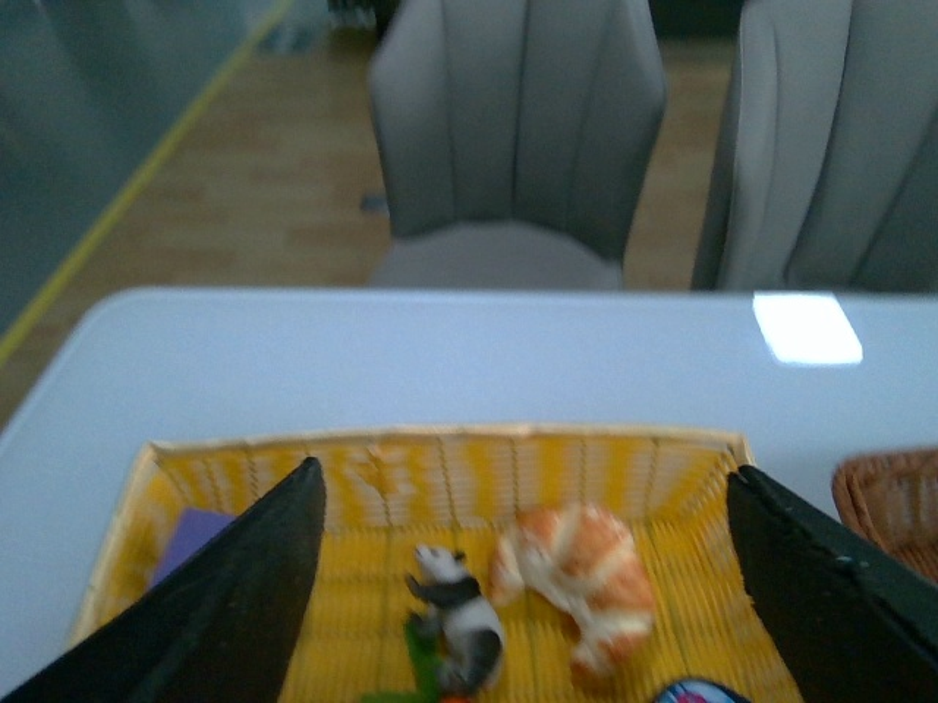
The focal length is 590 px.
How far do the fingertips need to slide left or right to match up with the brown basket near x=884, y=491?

Right by 25.8 cm

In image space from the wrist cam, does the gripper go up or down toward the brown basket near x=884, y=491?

Down

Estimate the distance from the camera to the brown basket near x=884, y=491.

37.0 cm

